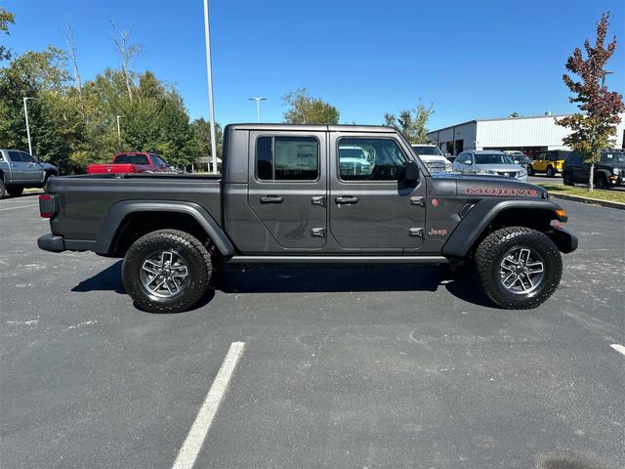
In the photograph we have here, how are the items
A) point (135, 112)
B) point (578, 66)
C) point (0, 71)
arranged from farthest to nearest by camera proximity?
point (135, 112), point (0, 71), point (578, 66)

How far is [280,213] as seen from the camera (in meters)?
4.31

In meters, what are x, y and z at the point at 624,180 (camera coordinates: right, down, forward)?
(13.44, -2.33, 18.03)

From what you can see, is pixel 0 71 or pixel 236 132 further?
pixel 0 71

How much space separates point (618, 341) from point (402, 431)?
2.46 metres

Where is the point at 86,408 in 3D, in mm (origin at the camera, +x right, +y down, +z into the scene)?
(-1488, 1148, 2756)

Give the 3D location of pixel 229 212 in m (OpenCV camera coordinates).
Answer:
(-0.85, -0.22, 4.29)

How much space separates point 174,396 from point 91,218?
2.33 metres

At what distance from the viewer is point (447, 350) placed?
11.7 ft

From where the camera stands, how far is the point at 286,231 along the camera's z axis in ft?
14.3

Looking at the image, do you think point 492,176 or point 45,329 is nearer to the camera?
point 45,329

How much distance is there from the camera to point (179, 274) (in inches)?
174

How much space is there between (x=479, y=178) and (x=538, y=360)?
1.98m

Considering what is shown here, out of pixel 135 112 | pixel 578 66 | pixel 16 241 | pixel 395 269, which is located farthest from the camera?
pixel 135 112

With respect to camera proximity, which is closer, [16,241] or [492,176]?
[492,176]

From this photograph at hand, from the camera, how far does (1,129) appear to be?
94.0 feet

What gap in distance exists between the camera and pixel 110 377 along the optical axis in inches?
124

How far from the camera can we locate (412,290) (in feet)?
16.8

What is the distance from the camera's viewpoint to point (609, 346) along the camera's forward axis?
3.60 metres

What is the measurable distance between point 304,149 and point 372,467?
3027 millimetres

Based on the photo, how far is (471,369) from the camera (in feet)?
10.6

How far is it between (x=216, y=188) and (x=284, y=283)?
5.51 ft

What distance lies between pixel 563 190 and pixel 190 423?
63.8ft
